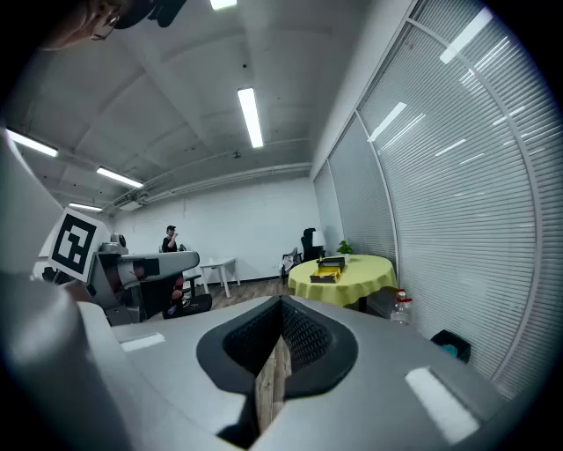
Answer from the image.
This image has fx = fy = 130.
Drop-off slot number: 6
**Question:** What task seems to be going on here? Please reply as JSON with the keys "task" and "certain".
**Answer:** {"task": "operating or testing a robotic gripper in an indoor workspace; the exact goal is unclear", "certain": false}

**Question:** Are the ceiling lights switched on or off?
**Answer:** Switched on

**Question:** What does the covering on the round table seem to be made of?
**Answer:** Cloth

**Question:** For my depth test, please say which of the spot at pixel (x=372, y=186) and the spot at pixel (x=201, y=181) is the farther object.
**Answer:** spot at pixel (x=201, y=181)

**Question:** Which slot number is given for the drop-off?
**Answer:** Slot 6

**Question:** Depth check: which is nearer the camera, the spot at pixel (x=204, y=172) or the box at (x=331, y=269)?
**Answer:** box at (x=331, y=269)

**Question:** What is the distance between the camera and the spot at pixel (x=300, y=114)? In feet, please. A rough figure will do. Number only.
**Answer:** 8

